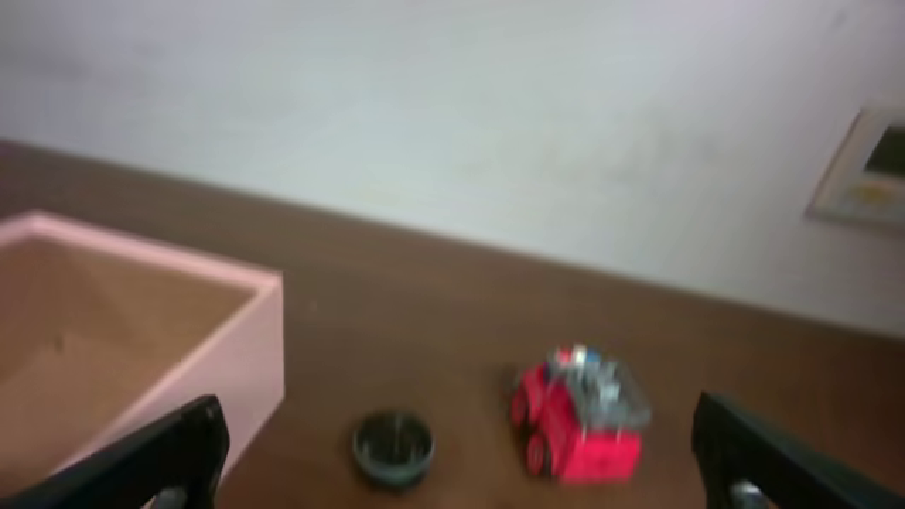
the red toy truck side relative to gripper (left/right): Right
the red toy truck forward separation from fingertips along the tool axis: 14.1 centimeters
